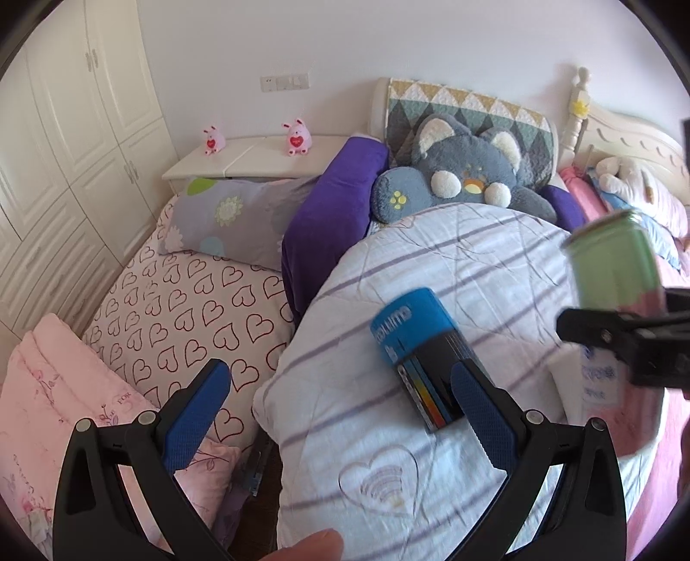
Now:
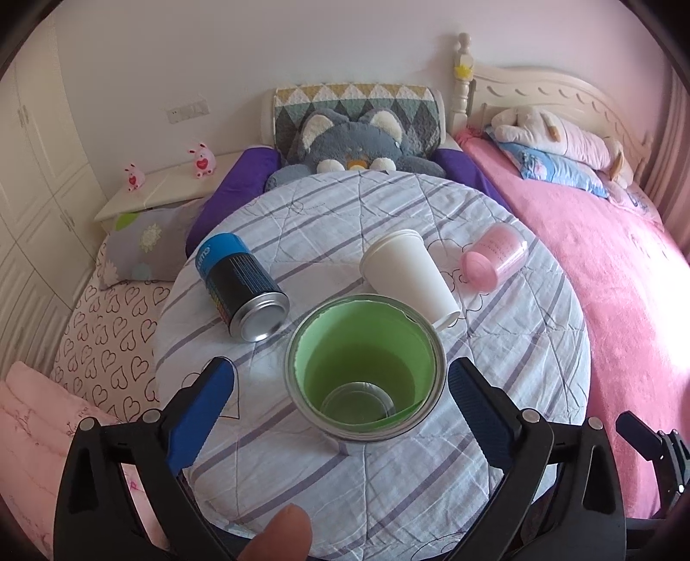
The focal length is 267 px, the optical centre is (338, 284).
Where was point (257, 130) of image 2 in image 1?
[364, 118]
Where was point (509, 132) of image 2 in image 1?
[613, 183]
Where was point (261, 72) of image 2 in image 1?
[373, 57]
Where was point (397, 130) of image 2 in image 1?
[516, 156]
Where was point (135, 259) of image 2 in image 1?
[207, 230]
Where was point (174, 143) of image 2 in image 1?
[264, 112]
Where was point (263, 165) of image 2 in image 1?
[374, 161]
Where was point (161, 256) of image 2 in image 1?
[240, 234]
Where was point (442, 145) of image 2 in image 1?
[552, 181]
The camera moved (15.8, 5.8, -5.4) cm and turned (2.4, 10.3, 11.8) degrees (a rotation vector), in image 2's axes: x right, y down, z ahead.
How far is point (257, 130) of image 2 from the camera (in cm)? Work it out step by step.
Same point in image 1: (364, 118)
Lens distortion: too large to triangulate
Depth ≈ 109.3 cm
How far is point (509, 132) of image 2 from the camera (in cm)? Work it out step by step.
Same point in image 1: (613, 183)
Lens distortion: too large to triangulate
Depth ≈ 79.4 cm
